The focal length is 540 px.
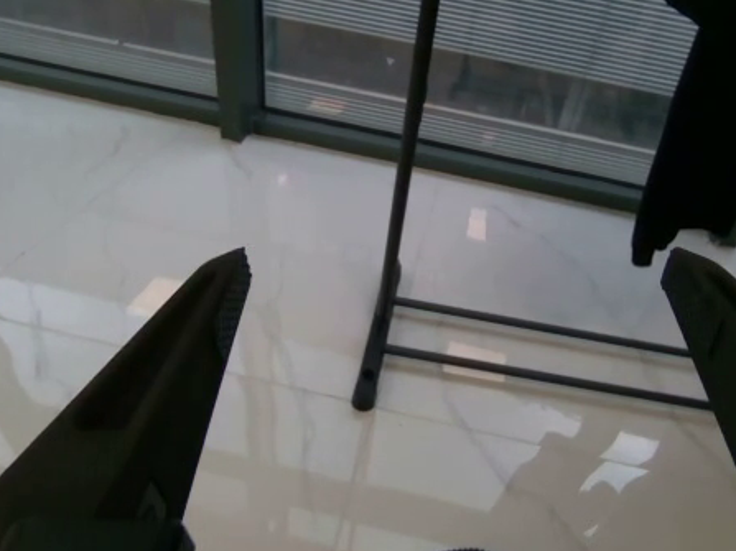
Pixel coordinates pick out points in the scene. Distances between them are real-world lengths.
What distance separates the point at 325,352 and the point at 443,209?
628 millimetres

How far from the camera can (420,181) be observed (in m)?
1.567

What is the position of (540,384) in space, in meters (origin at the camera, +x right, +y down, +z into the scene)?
(0.334, 0.212, 1.015)

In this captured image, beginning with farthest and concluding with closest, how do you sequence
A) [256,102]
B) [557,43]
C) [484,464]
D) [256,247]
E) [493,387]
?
[256,102]
[557,43]
[256,247]
[493,387]
[484,464]

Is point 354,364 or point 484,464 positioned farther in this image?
point 354,364

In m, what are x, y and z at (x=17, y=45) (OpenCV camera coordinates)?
(-1.113, -0.735, 1.783)

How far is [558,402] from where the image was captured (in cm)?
98.1

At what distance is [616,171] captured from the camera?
159.7cm

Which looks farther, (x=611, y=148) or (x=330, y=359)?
(x=611, y=148)

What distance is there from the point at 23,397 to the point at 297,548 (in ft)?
1.648

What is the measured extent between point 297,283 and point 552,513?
66.6 centimetres

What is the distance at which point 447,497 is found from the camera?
0.811 metres

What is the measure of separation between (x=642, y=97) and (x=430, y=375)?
3.471 feet

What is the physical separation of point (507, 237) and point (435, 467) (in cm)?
73.0

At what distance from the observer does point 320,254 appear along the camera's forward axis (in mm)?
1252

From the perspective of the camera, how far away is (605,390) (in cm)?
100.2

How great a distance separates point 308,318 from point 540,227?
0.729 meters

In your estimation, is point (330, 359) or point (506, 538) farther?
point (330, 359)

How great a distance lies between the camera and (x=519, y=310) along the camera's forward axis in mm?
1176

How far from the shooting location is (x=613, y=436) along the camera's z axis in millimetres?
932

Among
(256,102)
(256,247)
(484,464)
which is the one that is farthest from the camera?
(256,102)

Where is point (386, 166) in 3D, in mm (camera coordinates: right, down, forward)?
(54, -323, 1610)

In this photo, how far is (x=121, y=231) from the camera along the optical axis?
4.067 feet
